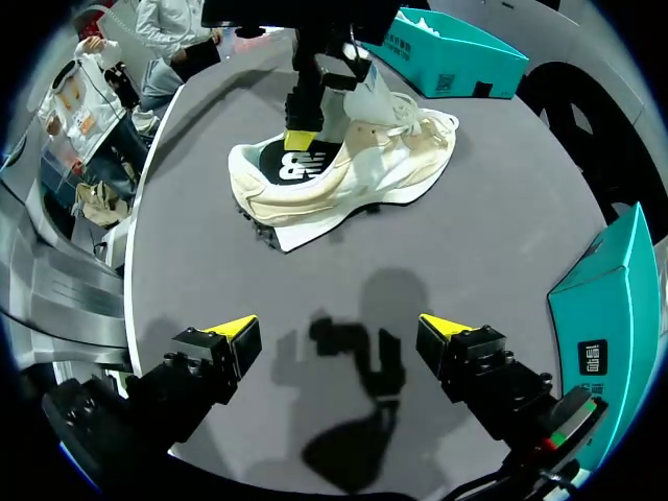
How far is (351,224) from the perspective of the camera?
25.5 centimetres

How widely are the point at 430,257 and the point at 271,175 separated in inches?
7.31

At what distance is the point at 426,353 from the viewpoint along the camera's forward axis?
0.303 feet

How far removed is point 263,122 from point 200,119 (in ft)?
0.673

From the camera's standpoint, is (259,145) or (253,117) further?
(253,117)

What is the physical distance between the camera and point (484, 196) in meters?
0.255

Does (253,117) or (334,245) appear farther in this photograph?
(253,117)

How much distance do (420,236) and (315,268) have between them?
12.4cm

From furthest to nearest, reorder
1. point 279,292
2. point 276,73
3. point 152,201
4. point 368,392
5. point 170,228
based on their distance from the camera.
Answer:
point 276,73
point 152,201
point 170,228
point 279,292
point 368,392

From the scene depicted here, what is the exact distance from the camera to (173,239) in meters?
0.272

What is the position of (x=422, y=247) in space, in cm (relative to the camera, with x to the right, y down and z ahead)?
(9.4, 0.9, 23.8)

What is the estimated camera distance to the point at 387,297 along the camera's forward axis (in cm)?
22.1

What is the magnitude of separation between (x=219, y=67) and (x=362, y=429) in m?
1.021

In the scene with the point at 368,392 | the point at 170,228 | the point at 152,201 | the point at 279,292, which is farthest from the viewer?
the point at 152,201

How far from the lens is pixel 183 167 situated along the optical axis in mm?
330

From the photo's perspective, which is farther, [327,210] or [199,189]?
[199,189]

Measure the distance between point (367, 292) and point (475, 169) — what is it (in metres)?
0.240

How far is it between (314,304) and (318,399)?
106mm

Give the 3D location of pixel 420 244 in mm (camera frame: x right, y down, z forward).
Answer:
(92, 5, 239)

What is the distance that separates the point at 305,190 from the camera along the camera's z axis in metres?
0.181

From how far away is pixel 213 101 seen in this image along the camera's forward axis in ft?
1.362

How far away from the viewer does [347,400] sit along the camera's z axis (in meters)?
0.184

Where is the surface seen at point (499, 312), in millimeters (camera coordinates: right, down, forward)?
(188, 85, 199)
